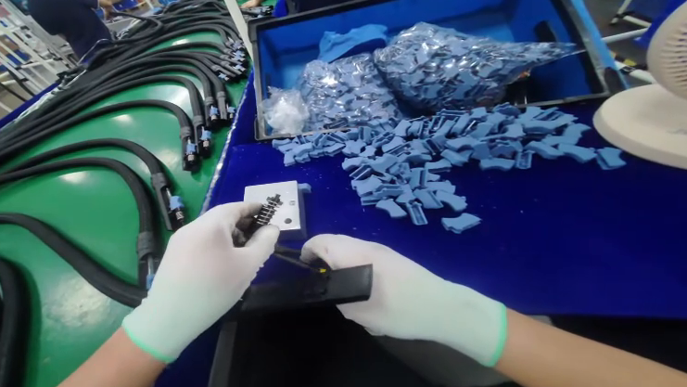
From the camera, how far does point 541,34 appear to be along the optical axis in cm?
64.5

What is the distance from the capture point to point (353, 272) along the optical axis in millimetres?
264

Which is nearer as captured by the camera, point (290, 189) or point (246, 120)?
point (290, 189)

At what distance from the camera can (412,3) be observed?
2.167ft

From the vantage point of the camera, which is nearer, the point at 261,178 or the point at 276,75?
the point at 261,178

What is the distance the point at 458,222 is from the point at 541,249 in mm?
93

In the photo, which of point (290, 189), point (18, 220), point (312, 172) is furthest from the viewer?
point (18, 220)

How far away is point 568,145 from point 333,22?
1.964 ft

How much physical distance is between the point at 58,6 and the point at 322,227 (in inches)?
96.32

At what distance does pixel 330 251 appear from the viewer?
0.30 metres

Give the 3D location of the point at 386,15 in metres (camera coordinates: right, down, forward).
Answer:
(0.110, -0.570, 0.671)

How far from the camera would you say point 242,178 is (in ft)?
1.80

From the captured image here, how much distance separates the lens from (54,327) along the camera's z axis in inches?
17.49

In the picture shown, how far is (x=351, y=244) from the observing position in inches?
11.97

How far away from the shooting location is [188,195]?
599 millimetres

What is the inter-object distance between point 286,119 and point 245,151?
0.13m

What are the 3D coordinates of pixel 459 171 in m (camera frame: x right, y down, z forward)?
(0.173, -0.048, 0.501)

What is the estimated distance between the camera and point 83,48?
156.3 centimetres

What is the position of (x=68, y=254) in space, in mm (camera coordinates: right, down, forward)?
(-560, 174, 522)

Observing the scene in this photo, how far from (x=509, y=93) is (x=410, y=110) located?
19.3 cm

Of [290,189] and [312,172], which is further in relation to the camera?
[312,172]

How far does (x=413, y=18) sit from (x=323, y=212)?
67.8 cm

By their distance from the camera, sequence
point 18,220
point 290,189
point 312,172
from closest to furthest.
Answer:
1. point 290,189
2. point 312,172
3. point 18,220
